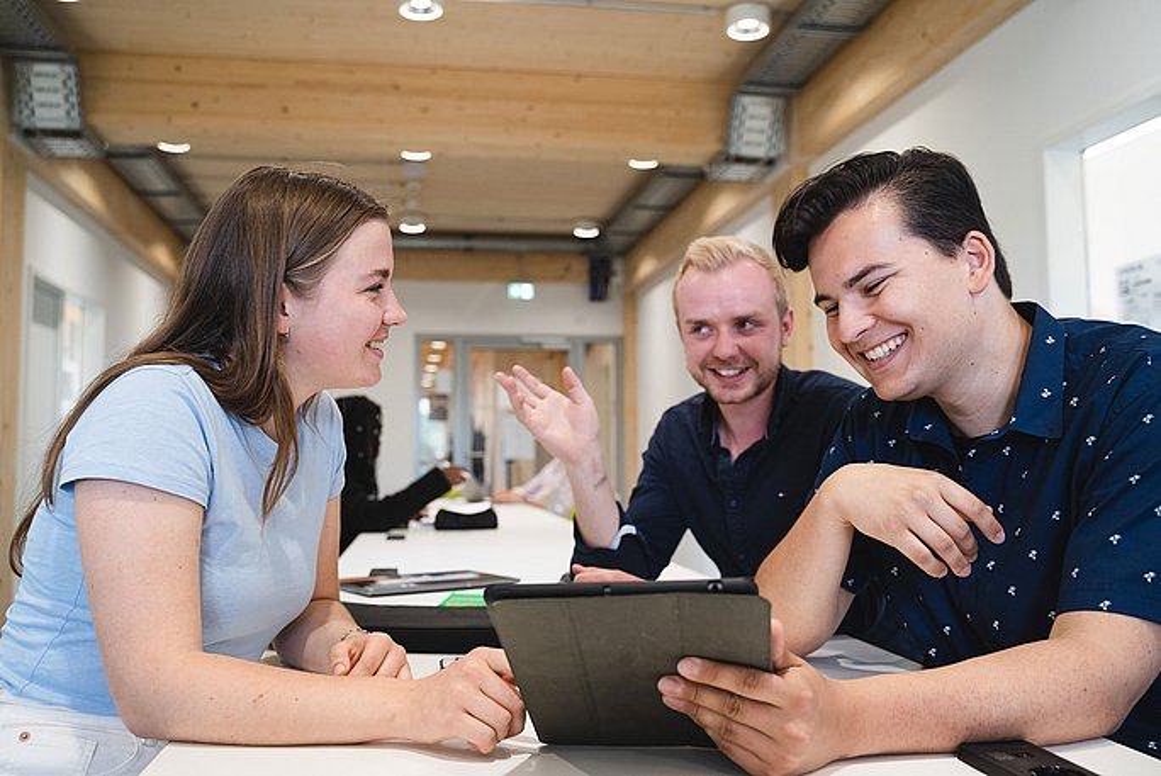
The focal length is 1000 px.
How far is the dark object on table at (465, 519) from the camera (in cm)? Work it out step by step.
Opposite edges: (434, 520), (497, 518)
Actual size ≈ 27.9 cm
Apparent size = √((497 − 434)² + (520 − 518)²) = 63 px
Distance = focal length × actual size ÷ apparent size = 1000 × 27.9 ÷ 63 = 442.9 cm
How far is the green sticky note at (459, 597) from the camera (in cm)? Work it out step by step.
Opposite edges: (438, 604), (485, 601)
Actual size ≈ 9.8 cm
Apparent size = √((485 − 438)² + (604 − 601)²) = 47 px
Distance = focal length × actual size ÷ apparent size = 1000 × 9.8 ÷ 47 = 208.5 cm
